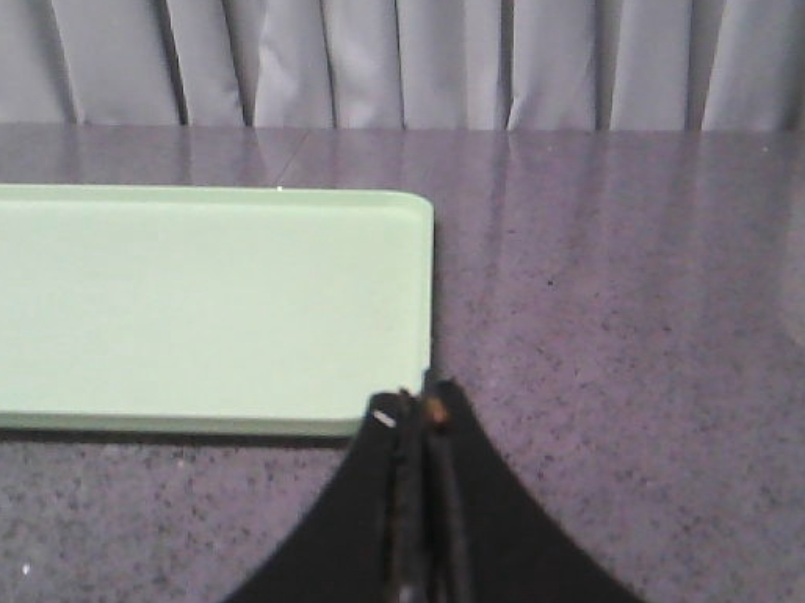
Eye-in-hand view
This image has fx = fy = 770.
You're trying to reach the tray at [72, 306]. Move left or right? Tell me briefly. Going by the photo, left.
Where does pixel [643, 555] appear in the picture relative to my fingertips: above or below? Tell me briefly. In the picture, pixel [643, 555] is below the fingertips.
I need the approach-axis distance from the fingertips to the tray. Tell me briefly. Looks like 25.0 cm.
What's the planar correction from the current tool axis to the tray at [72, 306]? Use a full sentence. The gripper should go 16.9 cm to the left and 9.7 cm down.
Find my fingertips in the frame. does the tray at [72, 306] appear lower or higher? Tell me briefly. The tray at [72, 306] is higher in the frame.
